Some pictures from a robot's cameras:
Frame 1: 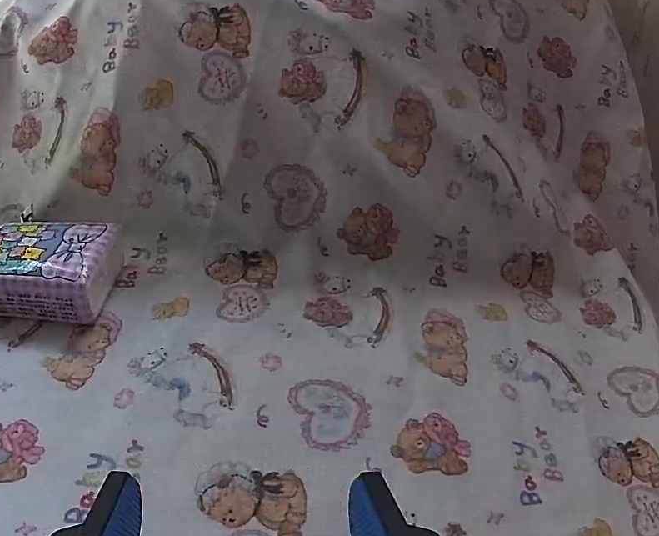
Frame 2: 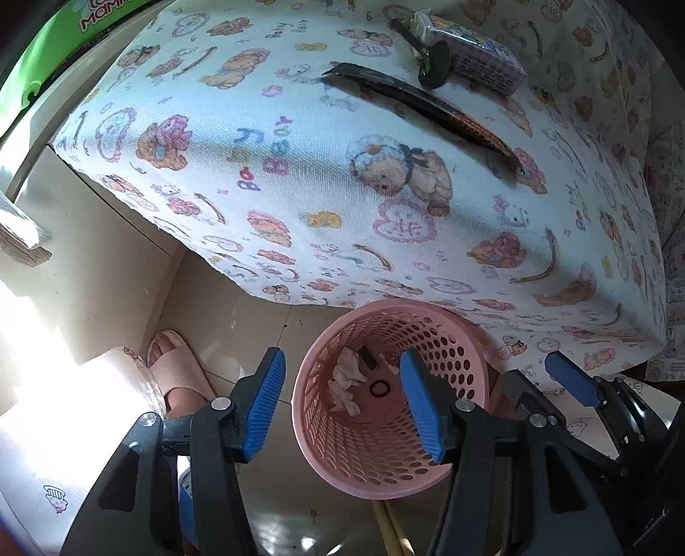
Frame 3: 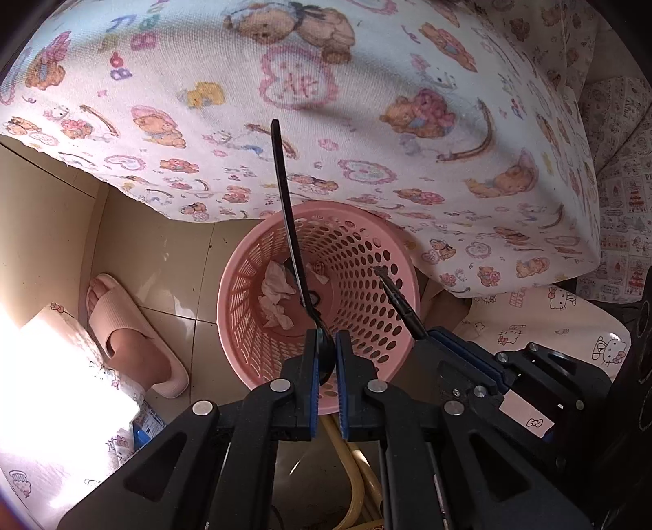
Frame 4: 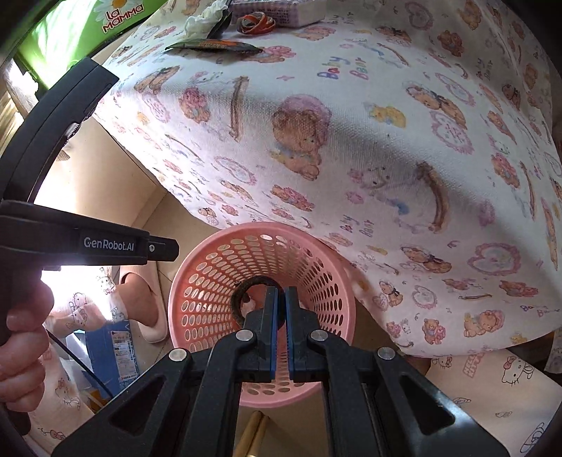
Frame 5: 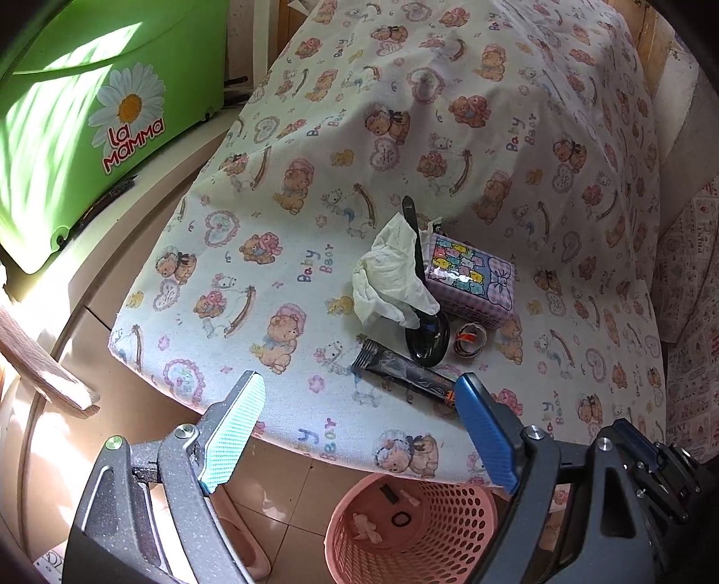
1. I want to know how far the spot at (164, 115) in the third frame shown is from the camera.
7.4 cm
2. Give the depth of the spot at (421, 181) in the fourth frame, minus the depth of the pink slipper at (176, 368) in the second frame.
-31.2 cm
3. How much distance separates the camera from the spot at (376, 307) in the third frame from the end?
38.0 cm
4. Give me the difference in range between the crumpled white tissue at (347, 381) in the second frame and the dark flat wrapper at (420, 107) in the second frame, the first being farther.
36.6 cm
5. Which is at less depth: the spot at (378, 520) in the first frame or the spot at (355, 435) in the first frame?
the spot at (378, 520) in the first frame
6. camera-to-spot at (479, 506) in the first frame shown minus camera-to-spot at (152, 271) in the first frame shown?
-8.8 cm
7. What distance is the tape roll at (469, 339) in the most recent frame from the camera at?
16.7 cm
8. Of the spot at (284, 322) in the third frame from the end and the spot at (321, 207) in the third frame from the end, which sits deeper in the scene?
the spot at (284, 322) in the third frame from the end
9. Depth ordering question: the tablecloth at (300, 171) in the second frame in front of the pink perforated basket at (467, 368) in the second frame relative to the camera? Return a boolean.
true
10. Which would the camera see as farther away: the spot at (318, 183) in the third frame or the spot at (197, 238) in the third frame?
the spot at (197, 238) in the third frame
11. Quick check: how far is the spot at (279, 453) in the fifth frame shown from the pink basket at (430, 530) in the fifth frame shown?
34.5 cm
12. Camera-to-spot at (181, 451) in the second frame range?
5.7 cm
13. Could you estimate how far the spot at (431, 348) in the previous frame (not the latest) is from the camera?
17.2 cm
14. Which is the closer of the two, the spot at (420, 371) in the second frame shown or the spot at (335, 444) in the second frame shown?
the spot at (420, 371) in the second frame shown
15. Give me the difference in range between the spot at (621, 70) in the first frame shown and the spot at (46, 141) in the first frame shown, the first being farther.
5.1 cm
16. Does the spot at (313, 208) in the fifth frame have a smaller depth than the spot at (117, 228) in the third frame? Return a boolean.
true
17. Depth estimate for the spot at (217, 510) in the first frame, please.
15.6 cm
